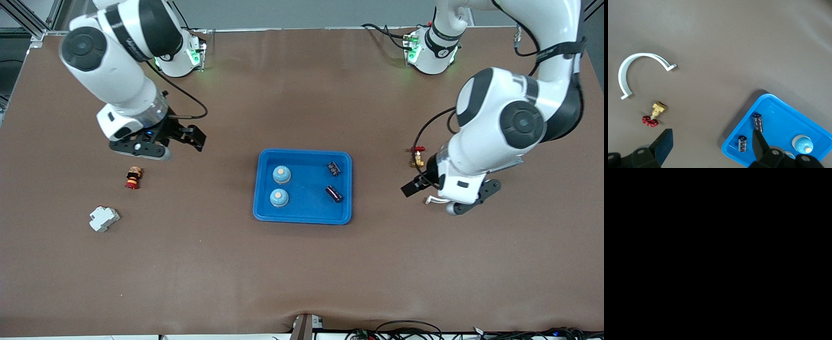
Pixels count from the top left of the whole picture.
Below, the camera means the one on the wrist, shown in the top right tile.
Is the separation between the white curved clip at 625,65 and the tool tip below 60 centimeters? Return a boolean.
true
